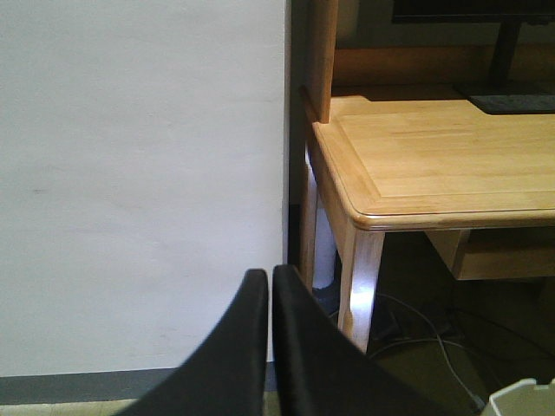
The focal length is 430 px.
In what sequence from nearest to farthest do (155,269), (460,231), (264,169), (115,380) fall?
(460,231) → (264,169) → (155,269) → (115,380)

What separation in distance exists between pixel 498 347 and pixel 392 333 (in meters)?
0.295

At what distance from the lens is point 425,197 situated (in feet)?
1.776

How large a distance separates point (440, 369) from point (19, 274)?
107.0 centimetres

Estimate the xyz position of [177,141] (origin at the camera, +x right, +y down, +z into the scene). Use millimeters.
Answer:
(-160, -85, 752)

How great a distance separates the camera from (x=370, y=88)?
924 mm

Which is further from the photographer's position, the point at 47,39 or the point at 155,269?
the point at 155,269

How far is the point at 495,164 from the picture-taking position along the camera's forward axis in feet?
2.015

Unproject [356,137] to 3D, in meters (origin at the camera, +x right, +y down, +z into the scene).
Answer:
(0.143, -0.087, 0.701)

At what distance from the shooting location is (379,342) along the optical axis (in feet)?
4.152

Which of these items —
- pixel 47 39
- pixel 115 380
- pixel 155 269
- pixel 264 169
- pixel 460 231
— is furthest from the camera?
pixel 115 380

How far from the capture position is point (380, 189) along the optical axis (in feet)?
1.838

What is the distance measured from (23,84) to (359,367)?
76.2cm

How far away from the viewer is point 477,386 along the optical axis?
3.748 feet

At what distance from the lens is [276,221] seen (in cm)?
85.1

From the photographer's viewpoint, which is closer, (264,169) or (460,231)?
(460,231)

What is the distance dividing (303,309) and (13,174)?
820 mm

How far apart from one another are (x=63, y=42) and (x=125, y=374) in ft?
2.559

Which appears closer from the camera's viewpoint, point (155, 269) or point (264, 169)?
point (264, 169)

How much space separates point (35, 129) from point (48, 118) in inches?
1.33

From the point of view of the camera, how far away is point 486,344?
1258 millimetres

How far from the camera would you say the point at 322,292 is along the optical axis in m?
1.329

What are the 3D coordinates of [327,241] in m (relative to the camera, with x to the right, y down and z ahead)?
(0.167, 0.145, 1.225)
